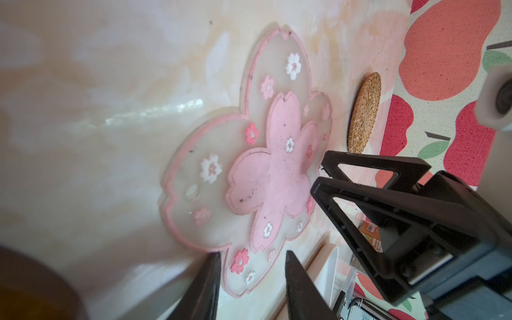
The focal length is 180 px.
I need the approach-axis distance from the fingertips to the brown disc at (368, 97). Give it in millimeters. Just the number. 172
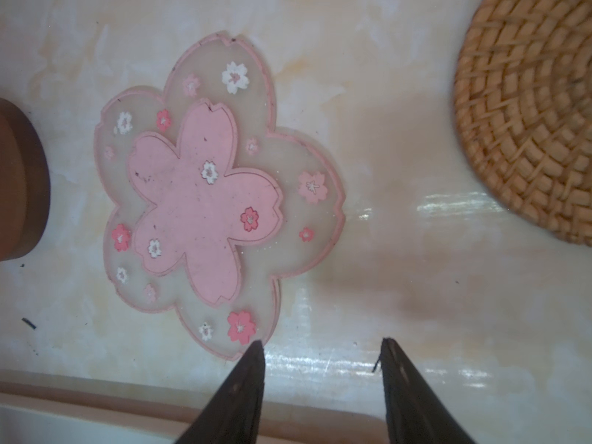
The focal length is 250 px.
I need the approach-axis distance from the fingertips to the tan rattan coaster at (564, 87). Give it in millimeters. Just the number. 33
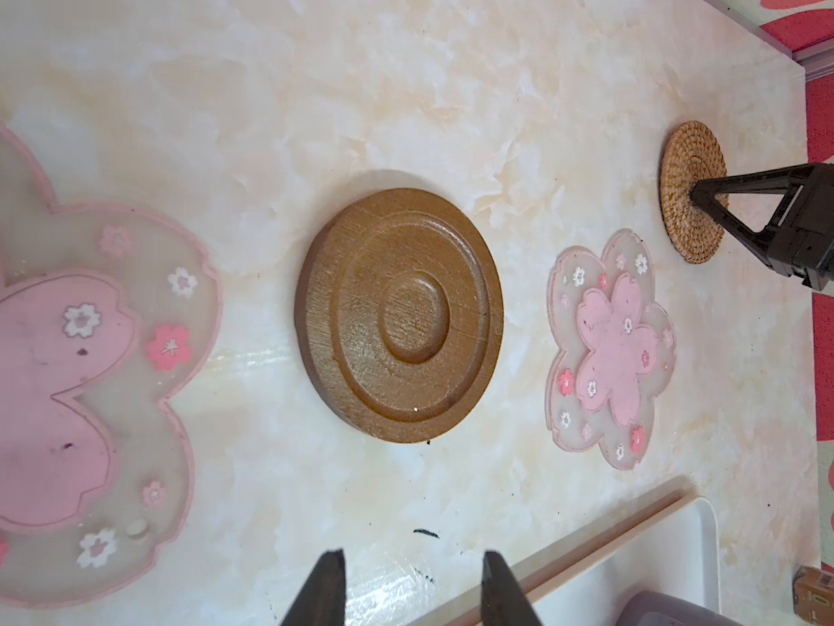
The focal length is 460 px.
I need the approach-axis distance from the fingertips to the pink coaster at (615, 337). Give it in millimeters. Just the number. 211
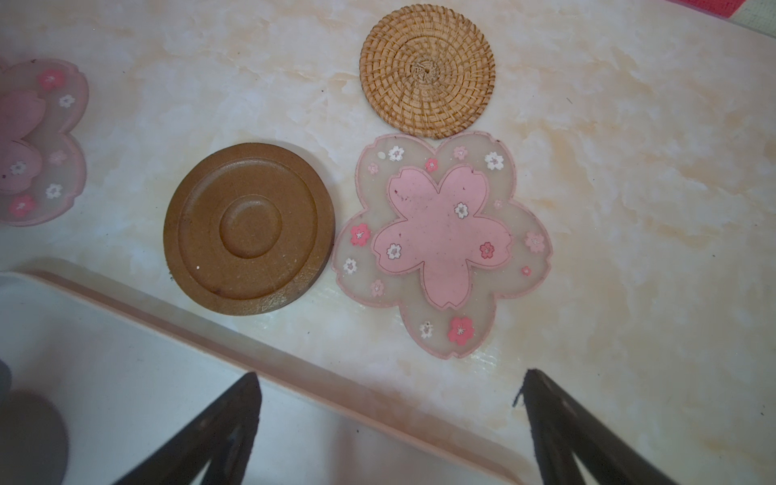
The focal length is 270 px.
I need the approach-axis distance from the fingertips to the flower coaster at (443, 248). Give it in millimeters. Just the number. 108
